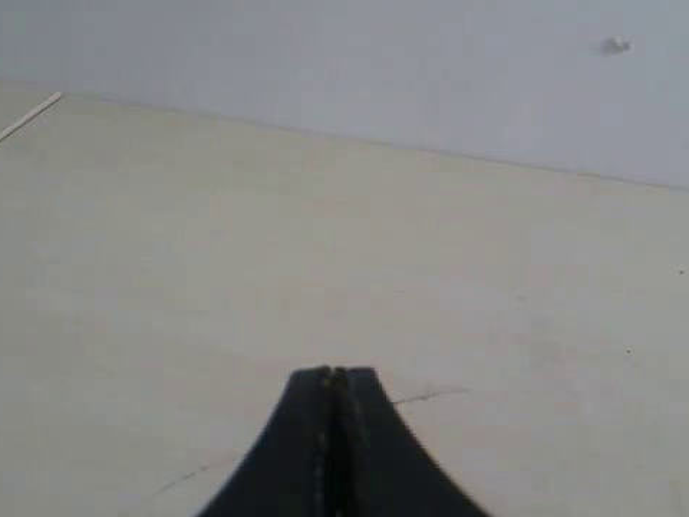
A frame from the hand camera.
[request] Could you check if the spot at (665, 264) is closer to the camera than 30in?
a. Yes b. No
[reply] a. Yes
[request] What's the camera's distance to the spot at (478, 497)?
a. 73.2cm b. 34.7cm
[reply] b. 34.7cm
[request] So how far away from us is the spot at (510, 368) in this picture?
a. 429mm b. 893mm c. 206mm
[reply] a. 429mm
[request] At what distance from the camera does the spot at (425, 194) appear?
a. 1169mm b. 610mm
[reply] b. 610mm
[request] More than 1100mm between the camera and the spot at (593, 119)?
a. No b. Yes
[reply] a. No
